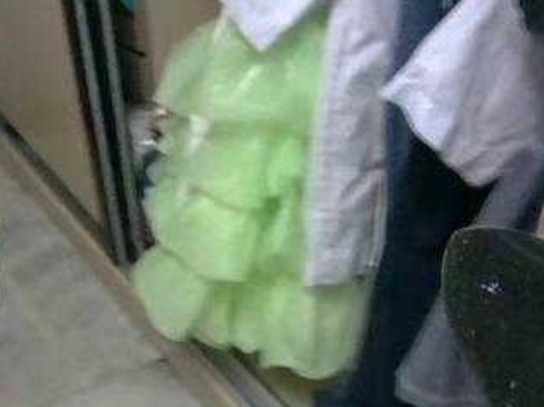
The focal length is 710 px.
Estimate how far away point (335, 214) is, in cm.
71.3
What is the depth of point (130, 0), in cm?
112.0
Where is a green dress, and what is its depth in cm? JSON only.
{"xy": [249, 221], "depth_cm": 75.9}
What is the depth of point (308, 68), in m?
0.700
